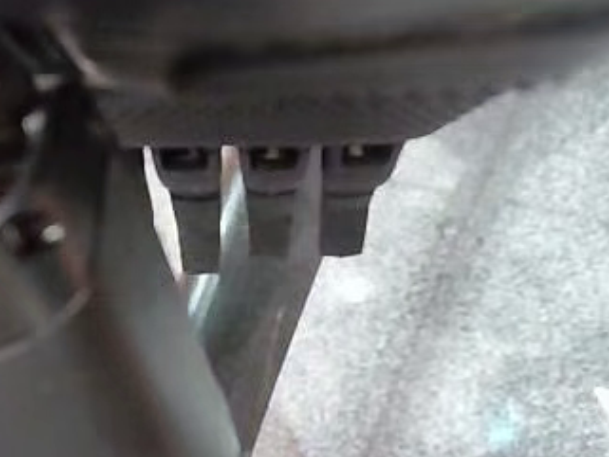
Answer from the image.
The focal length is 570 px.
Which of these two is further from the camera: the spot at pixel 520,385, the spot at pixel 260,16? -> spot at pixel 520,385
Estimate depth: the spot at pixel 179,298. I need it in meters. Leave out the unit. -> 0.076
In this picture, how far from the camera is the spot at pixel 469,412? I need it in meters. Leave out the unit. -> 0.642
